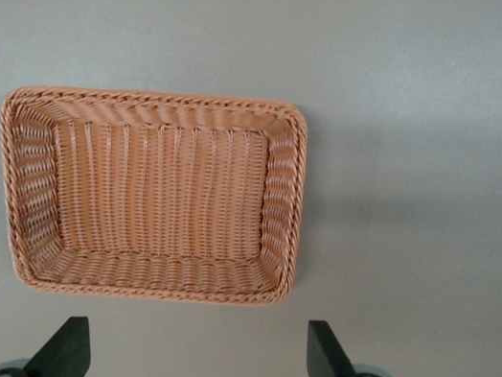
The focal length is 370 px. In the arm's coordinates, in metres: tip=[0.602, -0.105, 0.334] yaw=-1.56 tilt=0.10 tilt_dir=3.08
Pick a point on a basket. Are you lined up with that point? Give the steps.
Basket: pixel (149, 195)
Where the gripper would land: (216, 199)
Gap right in the picture ≈ -0.087 m
Gap up in the picture ≈ 0.007 m
Picture right, in the arm's axes = (cos(yaw), sin(yaw)) = (cos(-1.56), sin(-1.56)) = (0.011, -1.000)
Picture up, in the arm's axes = (-sin(yaw), cos(yaw)) = (1.000, 0.011)
Move = gap right × picture right + gap up × picture up = -0.087 × (0.011, -1.000) + 0.007 × (1.000, 0.011) = (0.006, 0.087) m
Target = tip + move = (0.602, -0.105) + (0.006, 0.087) = (0.608, -0.018) m
Distance to move = √(0.006² + 0.087²) = 0.087 m
Lined up (within 0.02 m)? 0.087 ≥ 0.02, so no
